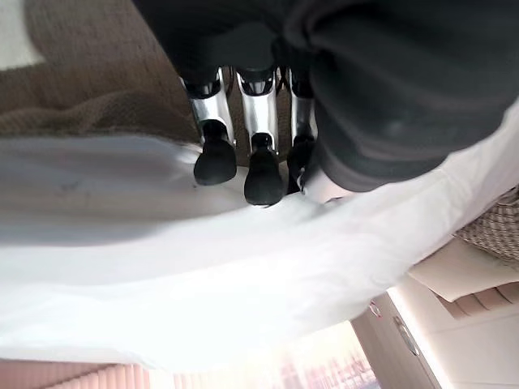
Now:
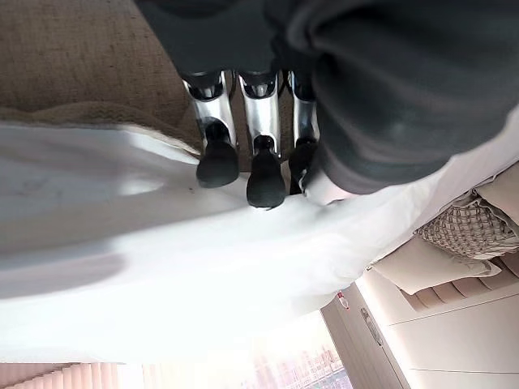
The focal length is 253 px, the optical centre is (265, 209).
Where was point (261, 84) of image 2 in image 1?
on the gripper
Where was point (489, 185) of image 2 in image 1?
out of view
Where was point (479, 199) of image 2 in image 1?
out of view
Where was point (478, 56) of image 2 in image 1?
on the gripper
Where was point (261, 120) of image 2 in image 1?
moved
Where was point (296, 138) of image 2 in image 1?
on the gripper
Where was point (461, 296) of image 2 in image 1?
[508, 302]
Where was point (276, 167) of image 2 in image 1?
on the gripper
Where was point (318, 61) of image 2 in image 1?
on the gripper
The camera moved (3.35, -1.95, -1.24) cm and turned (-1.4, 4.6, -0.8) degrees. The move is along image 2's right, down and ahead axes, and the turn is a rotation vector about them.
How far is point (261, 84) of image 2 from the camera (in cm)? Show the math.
Match in image 1: it moves with the camera, so can't triangulate
Depth by eye ≈ 11.1 cm
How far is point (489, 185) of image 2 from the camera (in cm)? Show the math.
Match in image 1: out of view, so can't triangulate
Depth by eye ≈ 89.7 cm
